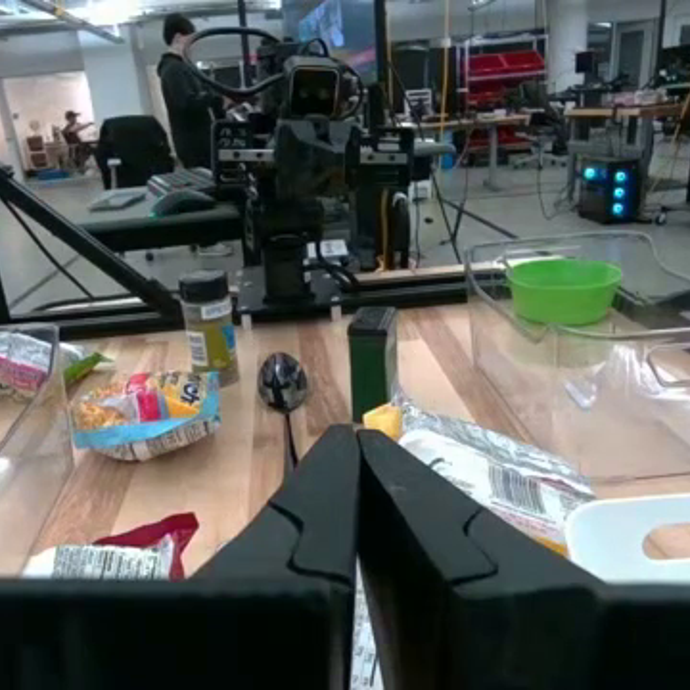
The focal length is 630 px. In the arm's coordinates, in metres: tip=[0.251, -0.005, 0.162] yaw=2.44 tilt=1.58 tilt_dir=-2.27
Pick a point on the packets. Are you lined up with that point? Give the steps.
Packets: pixel (487, 472)
Going straight down, the gripper lands: below the image
Error right in the image ≈ 0.075 m
Error up in the image ≈ 0.182 m
Image right, in the arm's axes = (cos(yaw), sin(yaw)) = (cos(2.44), sin(2.44)) = (-0.764, 0.645)
Image up, in the arm's axes = (-sin(yaw), cos(yaw)) = (-0.645, -0.764)
Move = error right · image right + error up · image up = 0.075 · (-0.764, 0.645) + 0.182 · (-0.645, -0.764) = (-0.175, -0.091) m
Goal = tip + move = (0.251, -0.005) + (-0.175, -0.091) = (0.076, -0.096) m
Length of the move = √((-0.175)² + (-0.091)²) = 0.197 m
Lined up (within 0.02 m)? 0.197 ≥ 0.02, so no
